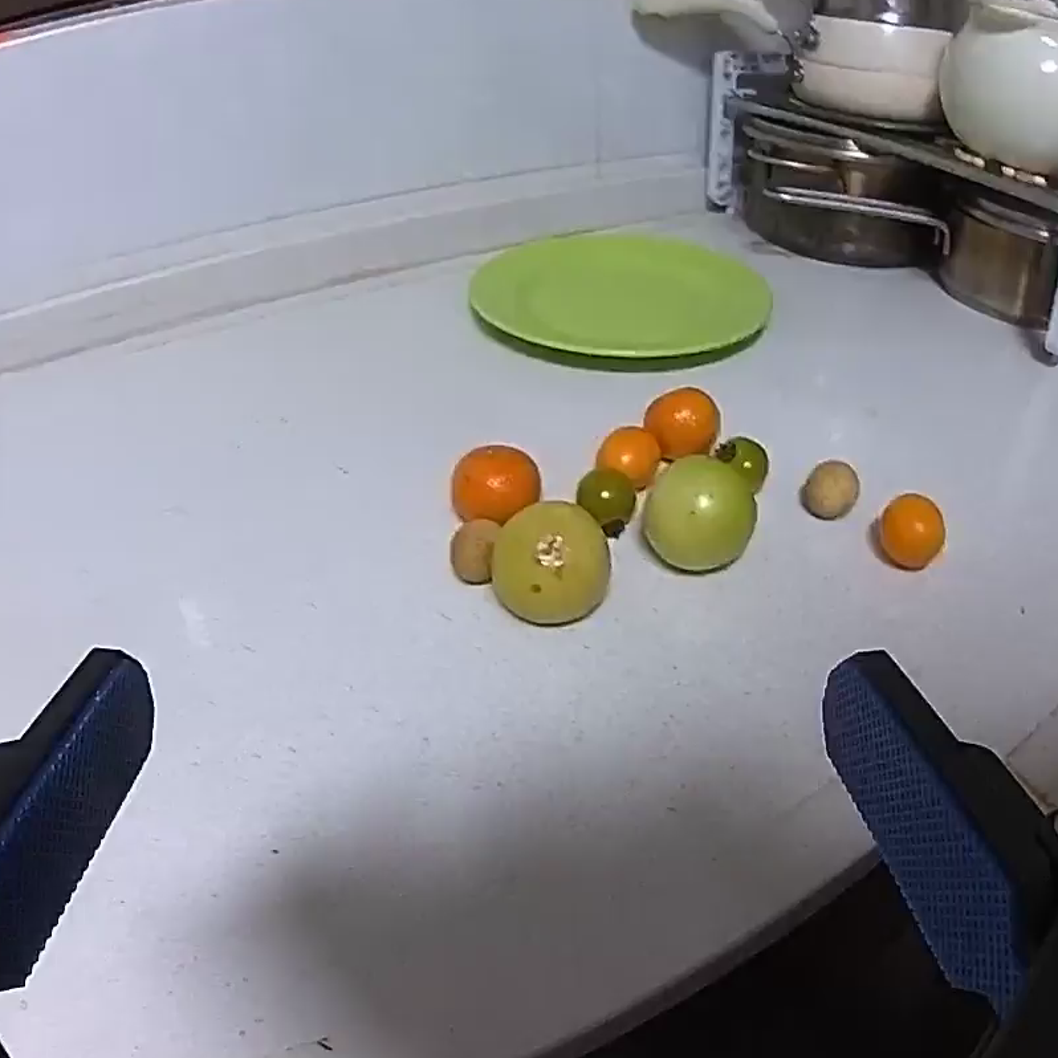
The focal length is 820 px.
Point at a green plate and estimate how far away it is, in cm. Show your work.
Pixel: (641, 298)
Endpoints: (471, 285), (771, 307)
Size in the image = √((771 - 471)² + (307 - 285)²) = 301 px
Actual size ≈ 21.8 cm
Distance from the camera = focal length × actual size / size in the image = 820 × 21.8 / 301 = 59.4 cm
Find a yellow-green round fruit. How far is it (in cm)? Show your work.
Pixel: (552, 562)
Endpoints: (551, 501), (551, 625)
Size in the image = 625 - 501 = 124 px
Actual size ≈ 4.9 cm
Distance from the camera = focal length × actual size / size in the image = 820 × 4.9 / 124 = 32.4 cm
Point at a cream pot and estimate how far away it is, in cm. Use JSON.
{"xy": [1030, 89], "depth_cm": 44.3}
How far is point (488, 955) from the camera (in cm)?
20.5
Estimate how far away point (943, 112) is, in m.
0.54
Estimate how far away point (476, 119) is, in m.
0.66
